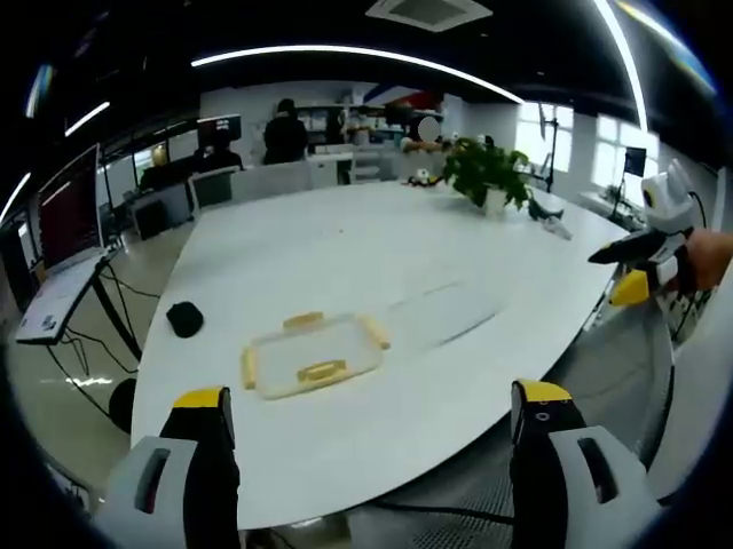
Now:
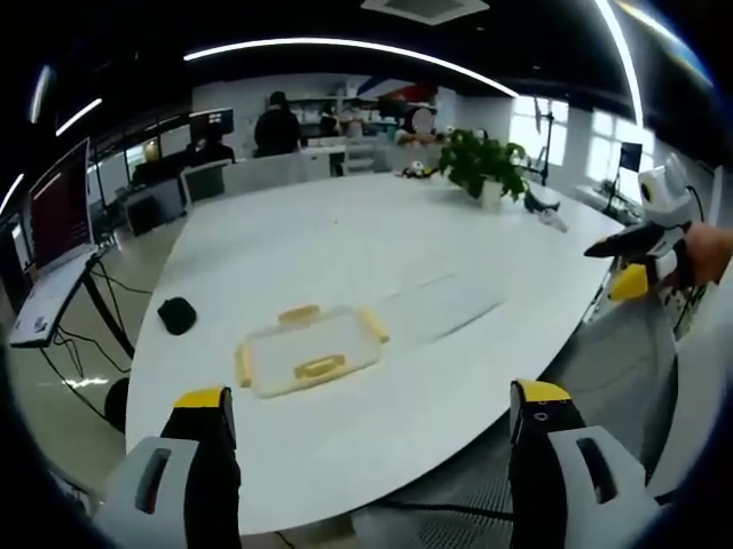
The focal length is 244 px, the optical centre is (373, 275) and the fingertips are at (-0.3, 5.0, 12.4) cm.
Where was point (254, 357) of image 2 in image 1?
[258, 360]
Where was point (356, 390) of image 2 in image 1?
[357, 394]
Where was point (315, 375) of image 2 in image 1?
[317, 379]
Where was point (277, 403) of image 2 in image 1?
[281, 404]
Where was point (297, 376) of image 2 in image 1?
[299, 380]
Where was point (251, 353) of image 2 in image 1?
[256, 357]
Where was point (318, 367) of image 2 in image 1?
[320, 371]
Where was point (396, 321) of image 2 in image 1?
[399, 329]
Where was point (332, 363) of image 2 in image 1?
[333, 367]
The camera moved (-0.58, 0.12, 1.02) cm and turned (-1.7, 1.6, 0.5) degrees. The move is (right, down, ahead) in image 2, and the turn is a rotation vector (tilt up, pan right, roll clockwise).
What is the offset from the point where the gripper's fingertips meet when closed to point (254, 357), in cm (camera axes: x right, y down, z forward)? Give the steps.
Match in image 1: (258, 360)
Lens distortion: too large to triangulate
Depth by eye ≈ 28.8 cm
Right of the camera ≈ -16.1 cm
Down from the camera ≈ 11.1 cm
From the fingertips = (right, down, depth) - fingertips = (-16.1, 11.1, 28.8) - (-0.3, 5.0, 12.4) = (-15.8, 6.1, 16.4) cm
Between the fingers? no
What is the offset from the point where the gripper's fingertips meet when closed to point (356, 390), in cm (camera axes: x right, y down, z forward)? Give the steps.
Match in image 1: (357, 394)
Lens distortion: small
Without the rotation = (357, 394) rotated by (1.7, -1.6, -0.5) degrees = (351, 386)
Shift in x = 351 - 356 = -5 px, too small to triangulate
Depth by eye ≈ 25.9 cm
Right of the camera ≈ -1.9 cm
Down from the camera ≈ 13.4 cm
From the fingertips = (right, down, depth) - fingertips = (-1.9, 13.4, 25.9) - (-0.3, 5.0, 12.4) = (-1.6, 8.4, 13.5) cm
Between the fingers? no
